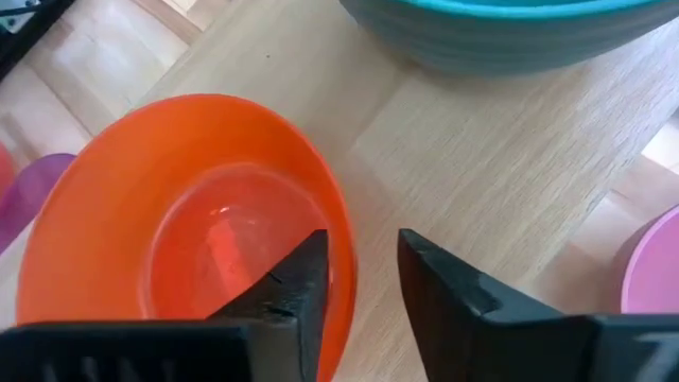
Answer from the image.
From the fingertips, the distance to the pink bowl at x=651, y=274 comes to 234mm.
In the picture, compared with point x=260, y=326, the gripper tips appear higher.
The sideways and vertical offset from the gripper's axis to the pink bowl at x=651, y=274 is 198mm to the right and 77mm down.
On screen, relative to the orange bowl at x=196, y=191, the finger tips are lower.
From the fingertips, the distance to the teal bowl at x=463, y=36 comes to 65mm.
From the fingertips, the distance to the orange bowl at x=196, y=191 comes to 89mm.
